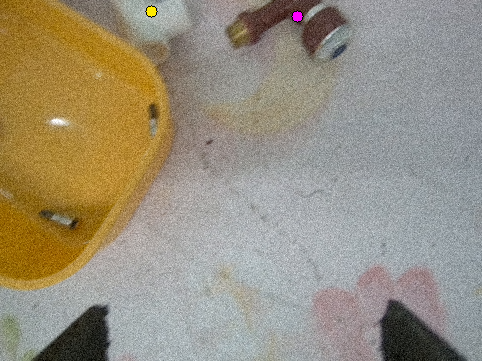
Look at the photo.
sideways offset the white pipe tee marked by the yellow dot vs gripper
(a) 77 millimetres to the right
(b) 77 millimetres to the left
b
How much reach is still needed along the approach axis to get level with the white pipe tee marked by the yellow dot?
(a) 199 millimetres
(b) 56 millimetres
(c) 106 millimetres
a
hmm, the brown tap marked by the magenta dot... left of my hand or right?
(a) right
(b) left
a
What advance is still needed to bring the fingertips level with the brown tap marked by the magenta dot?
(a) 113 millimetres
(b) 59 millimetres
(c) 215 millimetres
c
